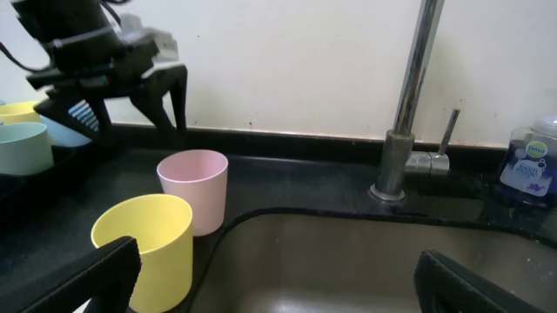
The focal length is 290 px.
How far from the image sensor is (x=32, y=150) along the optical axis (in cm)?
37.2

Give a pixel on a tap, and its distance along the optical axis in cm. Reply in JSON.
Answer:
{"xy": [409, 104], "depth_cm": 35.2}

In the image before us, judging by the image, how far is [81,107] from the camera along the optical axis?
0.30m

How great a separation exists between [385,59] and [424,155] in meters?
0.16

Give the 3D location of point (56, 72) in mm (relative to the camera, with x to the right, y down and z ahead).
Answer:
(-194, -76, 248)

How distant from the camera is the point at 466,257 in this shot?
36.3 centimetres

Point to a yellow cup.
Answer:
(146, 246)

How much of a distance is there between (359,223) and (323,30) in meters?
0.28

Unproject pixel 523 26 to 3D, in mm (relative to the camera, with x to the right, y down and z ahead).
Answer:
(348, -188, 401)

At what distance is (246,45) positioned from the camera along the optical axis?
439 millimetres

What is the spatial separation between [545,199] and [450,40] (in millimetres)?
262

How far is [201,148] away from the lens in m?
0.51

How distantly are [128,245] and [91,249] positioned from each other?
273mm

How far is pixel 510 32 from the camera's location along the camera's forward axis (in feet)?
1.33

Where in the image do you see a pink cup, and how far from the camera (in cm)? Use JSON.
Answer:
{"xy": [196, 197], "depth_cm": 29.4}

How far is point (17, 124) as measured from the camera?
1.307ft

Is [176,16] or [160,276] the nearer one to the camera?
[160,276]

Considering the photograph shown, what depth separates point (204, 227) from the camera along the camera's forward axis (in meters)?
0.32

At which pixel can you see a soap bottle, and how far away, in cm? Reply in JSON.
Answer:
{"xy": [530, 165], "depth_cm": 38.9}

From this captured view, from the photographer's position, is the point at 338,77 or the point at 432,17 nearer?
the point at 432,17

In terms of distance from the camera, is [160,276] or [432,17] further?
[432,17]
